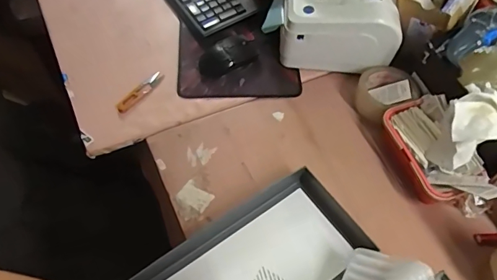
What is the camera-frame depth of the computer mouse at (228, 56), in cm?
77.5
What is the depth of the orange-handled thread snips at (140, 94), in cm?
73.9
